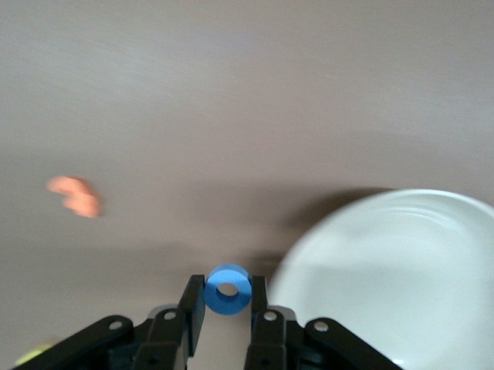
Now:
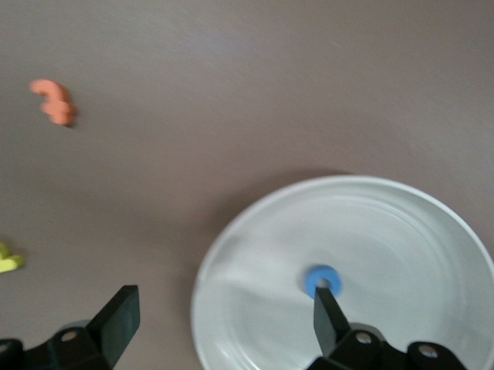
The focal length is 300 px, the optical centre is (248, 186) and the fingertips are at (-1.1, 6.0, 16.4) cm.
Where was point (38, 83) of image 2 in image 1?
[57, 182]
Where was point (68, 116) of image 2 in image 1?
[96, 206]
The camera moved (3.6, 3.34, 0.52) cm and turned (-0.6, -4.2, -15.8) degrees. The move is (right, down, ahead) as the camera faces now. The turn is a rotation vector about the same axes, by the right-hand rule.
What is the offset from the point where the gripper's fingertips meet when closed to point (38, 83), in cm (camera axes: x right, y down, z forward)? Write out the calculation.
Match in image 1: (57, 182)
Lens distortion: small
Corrected for the turn = (57, 182) rotated by (0.6, 4.2, 15.8) degrees = (94, 132)
Shift in x = 94 - 38 = 56 px
Pixels from centre = 94 - 248 = -154 px
Depth = (focal length * move right - pixels from centre * move ahead) / shift = (300 * 3.6 - (-154) * 0.52) / 56 = (1080 - (-80.08)) / 56 = 1160.08 / 56 = 20.7 cm
Right of the camera ~ -14.7 cm
Down from the camera ~ -7.2 cm
Offset = (right, down, depth) - fingertips = (-14.7, -7.2, 20.7) - (-1.1, 6.0, 16.4) = (-13.6, -13.2, 4.3) cm
Between the fingers? no
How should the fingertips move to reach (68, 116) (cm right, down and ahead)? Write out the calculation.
Match in image 1: (96, 206)
Lens distortion: small
Corrected for the turn = (96, 206) rotated by (0.6, 4.2, 15.8) degrees = (123, 164)
Shift in x = 123 - 68 = 55 px
Pixels from centre = 123 - 248 = -125 px
Depth = (focal length * move right - pixels from centre * move ahead) / shift = (300 * 3.6 - (-125) * 0.52) / 55 = (1080 - (-65)) / 55 = 1145 / 55 = 20.8 cm
Right of the camera ~ -12.7 cm
Down from the camera ~ -4.9 cm
Offset = (right, down, depth) - fingertips = (-12.7, -4.9, 20.8) - (-1.1, 6.0, 16.4) = (-11.6, -10.9, 4.4) cm
Between the fingers? no
